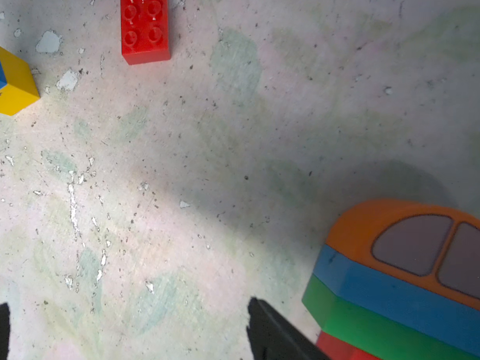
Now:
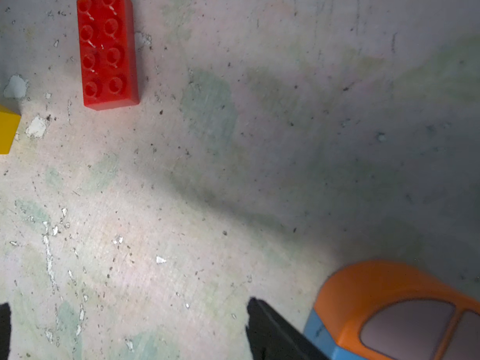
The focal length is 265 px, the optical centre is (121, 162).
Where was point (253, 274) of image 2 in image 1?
[270, 215]
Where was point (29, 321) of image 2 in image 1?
[49, 268]
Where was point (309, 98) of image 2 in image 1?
[327, 56]
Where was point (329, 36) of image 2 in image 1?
[346, 2]
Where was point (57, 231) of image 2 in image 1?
[83, 180]
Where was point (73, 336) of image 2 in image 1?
[93, 281]
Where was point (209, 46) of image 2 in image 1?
[238, 8]
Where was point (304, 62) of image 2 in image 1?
[324, 24]
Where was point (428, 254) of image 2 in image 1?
[425, 192]
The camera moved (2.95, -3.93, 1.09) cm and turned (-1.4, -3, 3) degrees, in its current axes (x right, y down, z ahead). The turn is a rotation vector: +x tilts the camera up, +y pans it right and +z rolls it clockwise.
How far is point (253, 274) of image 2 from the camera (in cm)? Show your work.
Match in image 1: (270, 215)
Lens distortion: small, but non-square pixels can throw off triangulation
Estimated depth: about 15.7 cm
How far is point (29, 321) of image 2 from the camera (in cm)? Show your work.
Match in image 1: (49, 268)
Lens distortion: small, but non-square pixels can throw off triangulation
Estimated depth: about 21.1 cm
